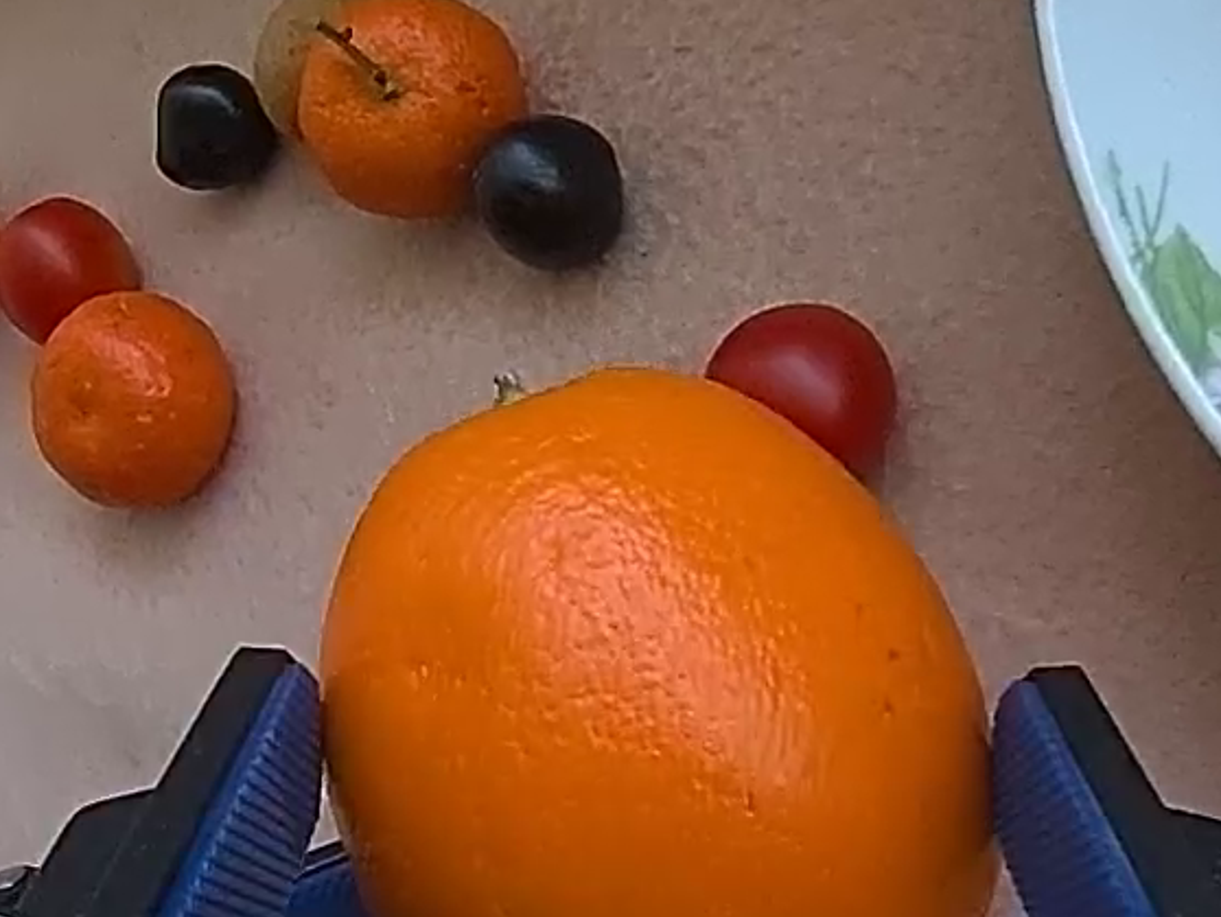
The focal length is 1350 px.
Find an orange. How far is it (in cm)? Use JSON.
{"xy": [640, 675], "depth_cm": 10.5}
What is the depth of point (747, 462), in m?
0.118
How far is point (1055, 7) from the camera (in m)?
0.141
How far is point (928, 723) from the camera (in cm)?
11.2
